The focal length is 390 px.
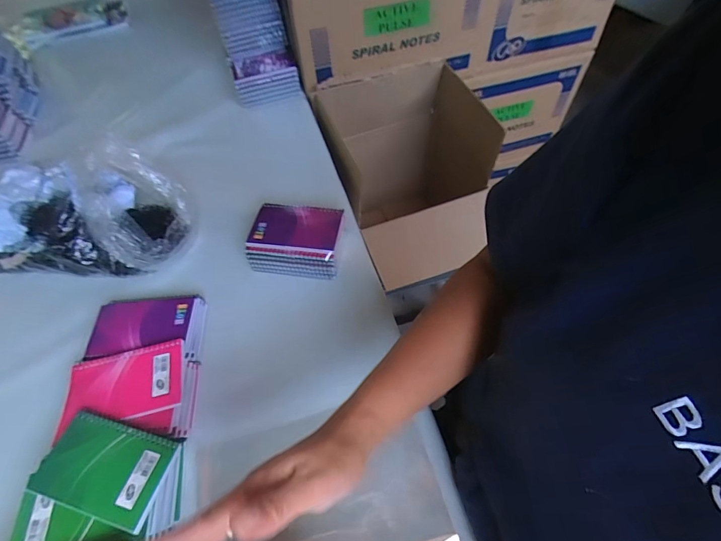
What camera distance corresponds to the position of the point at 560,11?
0.850 metres

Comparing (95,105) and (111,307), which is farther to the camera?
(95,105)

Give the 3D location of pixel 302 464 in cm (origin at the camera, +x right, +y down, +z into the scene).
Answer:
(-3.6, 12.2, 24.3)

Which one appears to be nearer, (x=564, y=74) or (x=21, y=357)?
(x=21, y=357)

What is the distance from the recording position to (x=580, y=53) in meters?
0.950

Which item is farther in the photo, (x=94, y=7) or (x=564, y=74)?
(x=94, y=7)

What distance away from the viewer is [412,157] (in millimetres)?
1071

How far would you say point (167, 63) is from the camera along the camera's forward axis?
33.82 inches

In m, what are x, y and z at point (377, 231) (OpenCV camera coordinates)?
(0.034, -0.078, 0.779)

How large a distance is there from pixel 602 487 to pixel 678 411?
61 millimetres

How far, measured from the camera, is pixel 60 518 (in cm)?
37.0

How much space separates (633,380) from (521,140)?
108.0 cm

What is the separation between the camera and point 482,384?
321 millimetres

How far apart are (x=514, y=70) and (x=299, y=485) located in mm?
1026

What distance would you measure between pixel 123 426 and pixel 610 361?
45.5cm

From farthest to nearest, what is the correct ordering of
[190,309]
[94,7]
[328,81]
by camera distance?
[94,7]
[328,81]
[190,309]

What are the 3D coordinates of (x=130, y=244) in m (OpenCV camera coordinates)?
(-0.323, -0.036, 0.542)

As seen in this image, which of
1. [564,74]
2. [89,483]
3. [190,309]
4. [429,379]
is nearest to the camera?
[429,379]

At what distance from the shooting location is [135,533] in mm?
359

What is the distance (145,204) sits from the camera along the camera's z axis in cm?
62.1

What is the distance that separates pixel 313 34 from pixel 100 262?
1.827 feet

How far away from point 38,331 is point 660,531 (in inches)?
27.84

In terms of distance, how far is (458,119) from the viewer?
100.3cm
